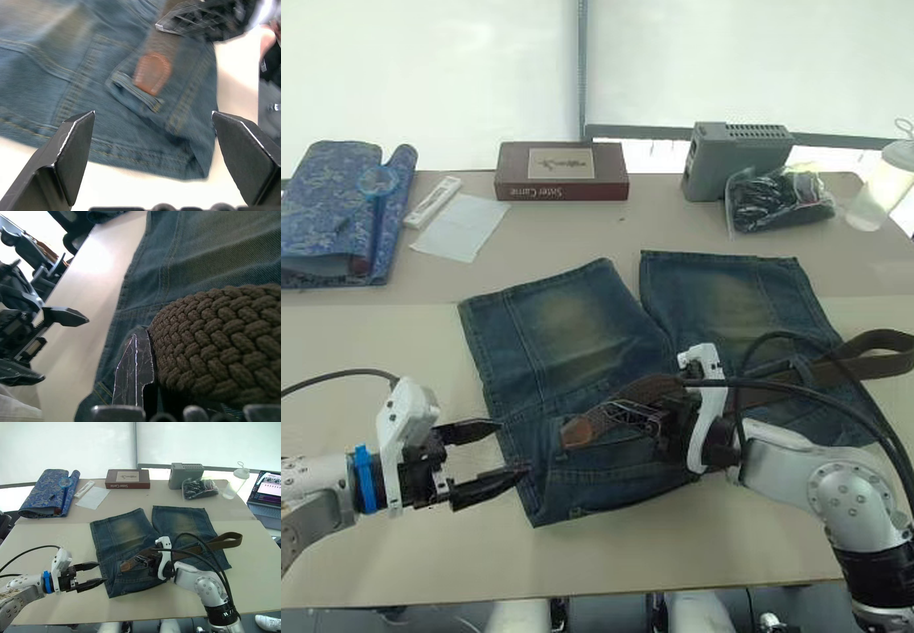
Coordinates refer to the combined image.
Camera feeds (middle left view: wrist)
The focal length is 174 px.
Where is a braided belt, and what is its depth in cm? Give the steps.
Pixel: (219, 343)
Edge pixels: (214, 289), (214, 400)
Size in the image = 400 - 289 = 111 px
Physical size: about 4.0 cm
Depth = focal length * physical size / size in the image = 174 * 4.0 / 111 = 6.3 cm
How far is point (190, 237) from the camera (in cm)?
21.3
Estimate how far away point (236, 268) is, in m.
0.147
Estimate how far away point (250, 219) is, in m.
0.159
